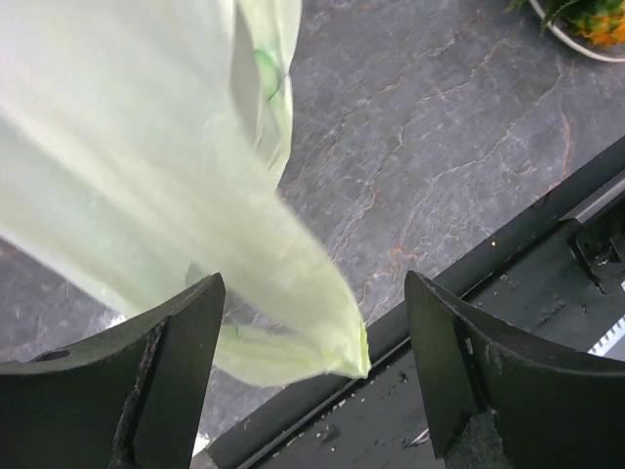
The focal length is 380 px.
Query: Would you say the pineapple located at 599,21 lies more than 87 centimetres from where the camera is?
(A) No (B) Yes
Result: A
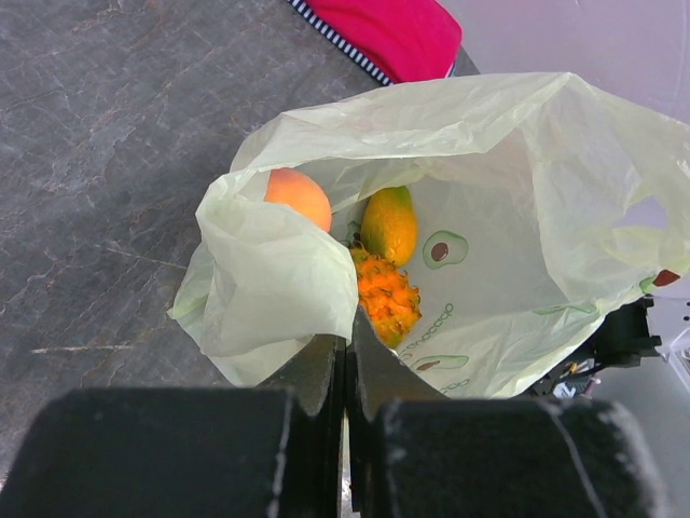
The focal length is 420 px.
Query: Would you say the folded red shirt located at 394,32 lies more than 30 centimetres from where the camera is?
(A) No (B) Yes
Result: B
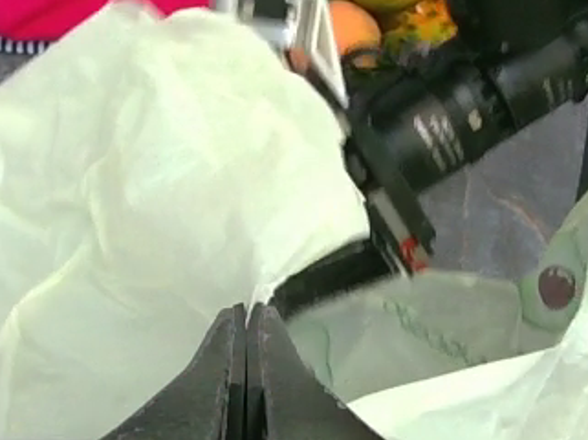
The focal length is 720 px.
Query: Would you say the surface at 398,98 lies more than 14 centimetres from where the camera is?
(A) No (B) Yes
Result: B
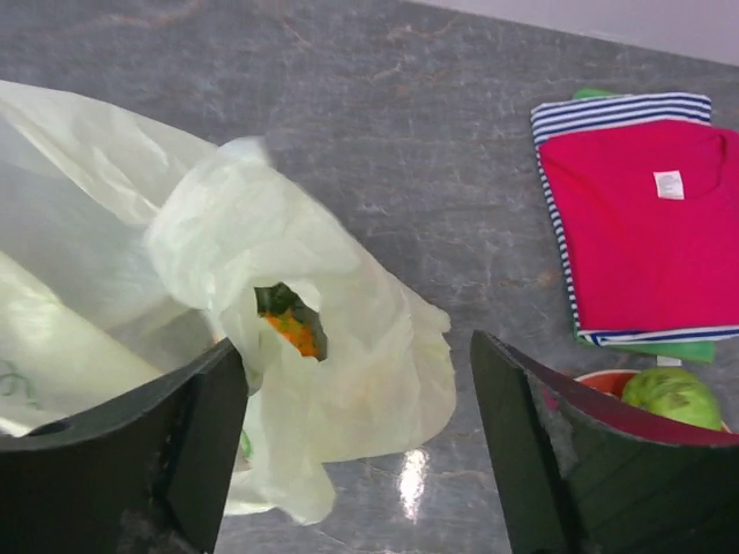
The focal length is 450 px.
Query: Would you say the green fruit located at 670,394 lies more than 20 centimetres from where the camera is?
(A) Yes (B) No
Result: A
